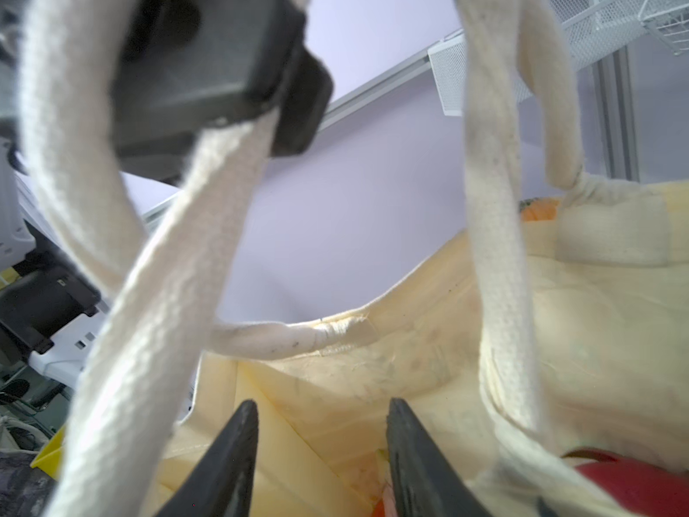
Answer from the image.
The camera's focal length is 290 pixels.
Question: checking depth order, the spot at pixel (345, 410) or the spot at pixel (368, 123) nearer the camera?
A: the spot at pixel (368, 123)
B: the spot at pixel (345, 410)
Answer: B

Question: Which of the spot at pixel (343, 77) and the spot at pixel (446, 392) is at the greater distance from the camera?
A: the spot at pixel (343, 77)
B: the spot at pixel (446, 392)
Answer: A

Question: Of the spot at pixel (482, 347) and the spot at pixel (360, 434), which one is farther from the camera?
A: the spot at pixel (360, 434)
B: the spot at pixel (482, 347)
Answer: A

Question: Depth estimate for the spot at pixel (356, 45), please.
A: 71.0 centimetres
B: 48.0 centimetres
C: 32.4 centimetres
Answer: B

